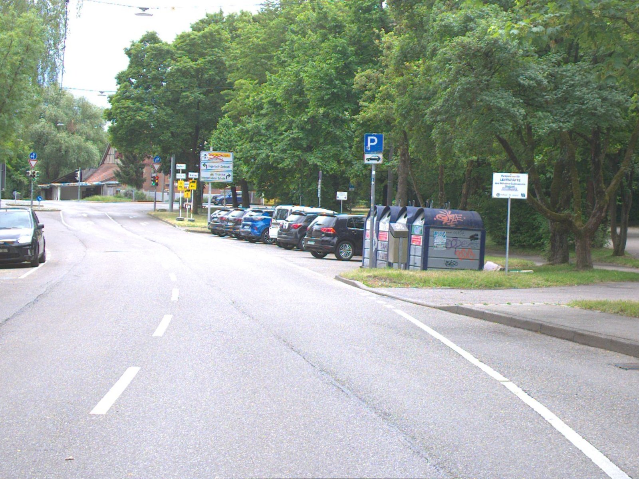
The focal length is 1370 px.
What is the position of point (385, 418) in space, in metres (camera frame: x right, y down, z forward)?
(0.49, 1.32, 10.17)

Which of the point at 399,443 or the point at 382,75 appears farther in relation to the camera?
the point at 382,75

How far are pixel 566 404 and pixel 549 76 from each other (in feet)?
62.1

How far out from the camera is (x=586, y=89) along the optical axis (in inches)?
1152

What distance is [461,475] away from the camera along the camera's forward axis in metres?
8.12

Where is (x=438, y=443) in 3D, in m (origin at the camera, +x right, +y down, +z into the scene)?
(0.80, 1.35, 9.12)

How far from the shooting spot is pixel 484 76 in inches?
1105

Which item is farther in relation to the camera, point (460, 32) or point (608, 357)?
point (460, 32)

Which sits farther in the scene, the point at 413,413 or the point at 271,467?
the point at 413,413

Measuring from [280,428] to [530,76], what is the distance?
2011cm

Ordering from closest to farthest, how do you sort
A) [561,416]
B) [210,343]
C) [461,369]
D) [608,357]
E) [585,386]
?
[561,416], [585,386], [461,369], [608,357], [210,343]

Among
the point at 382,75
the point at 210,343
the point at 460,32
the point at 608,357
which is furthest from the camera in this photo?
the point at 382,75

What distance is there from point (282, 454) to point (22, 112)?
50659 mm

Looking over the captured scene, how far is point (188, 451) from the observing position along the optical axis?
28.9ft

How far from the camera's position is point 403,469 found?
8236mm

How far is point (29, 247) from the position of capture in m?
35.7

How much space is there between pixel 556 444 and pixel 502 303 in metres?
12.3

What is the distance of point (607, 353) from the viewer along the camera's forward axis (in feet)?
48.6

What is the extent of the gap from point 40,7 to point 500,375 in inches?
2023

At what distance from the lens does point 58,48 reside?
62125 mm

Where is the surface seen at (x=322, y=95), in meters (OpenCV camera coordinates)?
(0.10, -5.70, 54.52)

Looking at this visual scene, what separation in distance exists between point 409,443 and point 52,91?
50323 mm

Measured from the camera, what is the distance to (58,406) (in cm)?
1063
